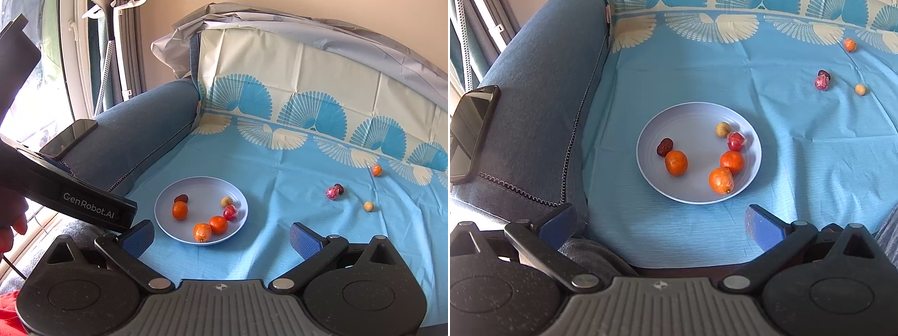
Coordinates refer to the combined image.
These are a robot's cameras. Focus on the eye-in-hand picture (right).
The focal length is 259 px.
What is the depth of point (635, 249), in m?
0.34
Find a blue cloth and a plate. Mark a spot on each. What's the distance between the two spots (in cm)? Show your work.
Blue cloth: pixel (826, 155), depth ≈ 38.8 cm
Plate: pixel (691, 193), depth ≈ 37.5 cm
Difference in the image plane ≈ 25.1 cm
Depth difference = 38.8 - 37.5 = 1.3 cm
Straight-line distance = √(difference in the image plane² + depth difference²) = √(25.1² + 1.3²) = 25.1 cm
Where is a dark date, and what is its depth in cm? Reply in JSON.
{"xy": [664, 147], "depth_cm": 41.6}
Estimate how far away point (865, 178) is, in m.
0.35
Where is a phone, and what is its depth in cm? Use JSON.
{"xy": [464, 135], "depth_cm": 27.1}
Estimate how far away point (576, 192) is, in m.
0.36
